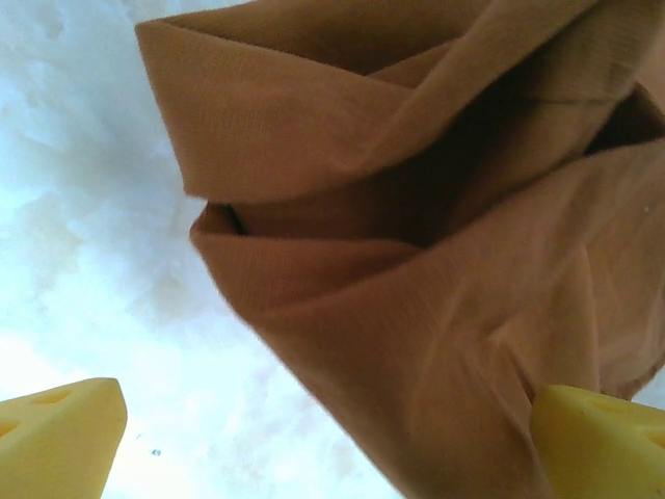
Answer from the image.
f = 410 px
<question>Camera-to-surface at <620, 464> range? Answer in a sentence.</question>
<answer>Seen from the camera, the surface at <620, 464> lies at a depth of 6.8 centimetres.</answer>
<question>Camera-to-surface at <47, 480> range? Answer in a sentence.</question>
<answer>Seen from the camera, the surface at <47, 480> lies at a depth of 7.1 centimetres.</answer>
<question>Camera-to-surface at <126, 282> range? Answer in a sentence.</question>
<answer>Seen from the camera, the surface at <126, 282> lies at a depth of 15.1 centimetres.</answer>
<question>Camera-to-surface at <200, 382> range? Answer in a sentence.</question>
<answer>Seen from the camera, the surface at <200, 382> lies at a depth of 16.9 centimetres.</answer>
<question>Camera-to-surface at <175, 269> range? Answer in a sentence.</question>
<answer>Seen from the camera, the surface at <175, 269> lies at a depth of 15.7 centimetres.</answer>
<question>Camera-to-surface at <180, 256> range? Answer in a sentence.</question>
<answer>Seen from the camera, the surface at <180, 256> lies at a depth of 15.7 centimetres.</answer>
